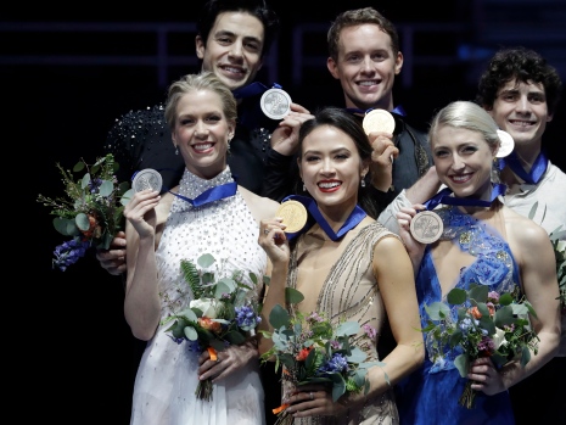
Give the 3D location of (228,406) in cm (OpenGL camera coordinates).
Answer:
(-16, -55, -774)

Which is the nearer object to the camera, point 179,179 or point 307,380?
point 307,380

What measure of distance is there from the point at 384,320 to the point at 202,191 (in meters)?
0.70

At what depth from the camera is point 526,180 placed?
8717mm

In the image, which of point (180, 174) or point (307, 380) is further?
point (180, 174)

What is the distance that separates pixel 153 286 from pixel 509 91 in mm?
1683

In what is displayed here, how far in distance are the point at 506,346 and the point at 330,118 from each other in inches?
38.0

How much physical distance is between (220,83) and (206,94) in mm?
166

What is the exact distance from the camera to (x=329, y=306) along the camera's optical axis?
299 inches

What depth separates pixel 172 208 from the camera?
811cm

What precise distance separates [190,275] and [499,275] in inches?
34.3

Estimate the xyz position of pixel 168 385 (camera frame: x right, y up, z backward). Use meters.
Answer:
(-0.33, -0.50, -7.82)

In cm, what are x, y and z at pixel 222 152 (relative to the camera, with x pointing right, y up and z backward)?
(-18, 18, -807)

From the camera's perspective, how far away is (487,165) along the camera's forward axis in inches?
307

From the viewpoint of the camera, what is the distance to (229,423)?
7694 millimetres

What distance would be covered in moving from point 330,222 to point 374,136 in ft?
1.73

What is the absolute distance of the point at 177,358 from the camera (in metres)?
7.83

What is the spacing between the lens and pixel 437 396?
25.2 feet

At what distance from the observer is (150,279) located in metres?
7.75

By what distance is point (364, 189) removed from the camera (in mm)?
8404
